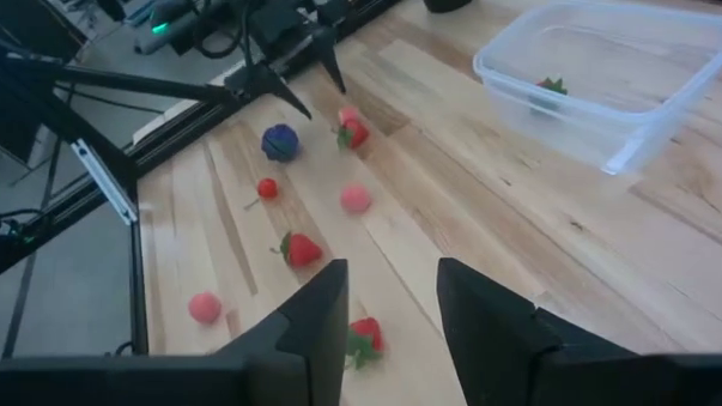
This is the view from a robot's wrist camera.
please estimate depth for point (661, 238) Around 29.7 cm
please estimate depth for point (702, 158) Around 32.3 cm
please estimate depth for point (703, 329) Around 25.4 cm
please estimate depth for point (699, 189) Around 30.8 cm
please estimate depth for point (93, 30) Around 490.9 cm
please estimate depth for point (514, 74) Around 41.0 cm
